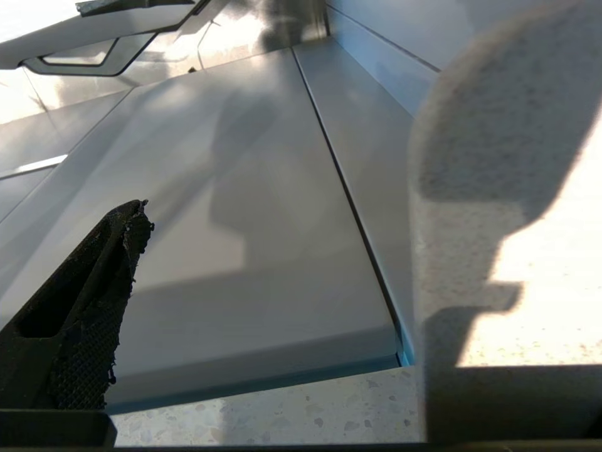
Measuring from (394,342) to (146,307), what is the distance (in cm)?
14.1

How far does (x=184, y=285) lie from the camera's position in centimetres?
24.3

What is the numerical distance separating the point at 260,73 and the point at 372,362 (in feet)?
1.688

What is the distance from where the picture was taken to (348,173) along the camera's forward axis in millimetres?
317

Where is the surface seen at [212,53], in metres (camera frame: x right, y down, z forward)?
(-0.156, -0.303, 0.696)

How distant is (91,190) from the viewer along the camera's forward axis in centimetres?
37.7

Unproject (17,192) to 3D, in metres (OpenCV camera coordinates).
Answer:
(-0.307, -0.036, 0.408)

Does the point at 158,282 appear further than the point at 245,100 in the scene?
No

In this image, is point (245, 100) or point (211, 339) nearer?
point (211, 339)

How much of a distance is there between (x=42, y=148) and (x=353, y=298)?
1.657ft

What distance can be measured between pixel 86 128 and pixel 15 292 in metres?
0.361

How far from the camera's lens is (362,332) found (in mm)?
195

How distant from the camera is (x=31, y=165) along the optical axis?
18.45 inches

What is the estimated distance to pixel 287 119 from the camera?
43.5cm

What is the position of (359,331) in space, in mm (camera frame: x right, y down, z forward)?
(27, 50, 196)

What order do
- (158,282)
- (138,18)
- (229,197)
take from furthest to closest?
(138,18)
(229,197)
(158,282)

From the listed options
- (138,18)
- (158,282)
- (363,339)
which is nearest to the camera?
(363,339)

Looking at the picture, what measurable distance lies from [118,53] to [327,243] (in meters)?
0.481

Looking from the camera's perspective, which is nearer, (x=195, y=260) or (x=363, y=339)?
(x=363, y=339)

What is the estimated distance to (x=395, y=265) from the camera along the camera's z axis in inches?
8.86

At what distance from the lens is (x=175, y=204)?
0.326 m

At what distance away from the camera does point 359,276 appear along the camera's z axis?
0.226m

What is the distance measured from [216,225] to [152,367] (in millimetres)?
120
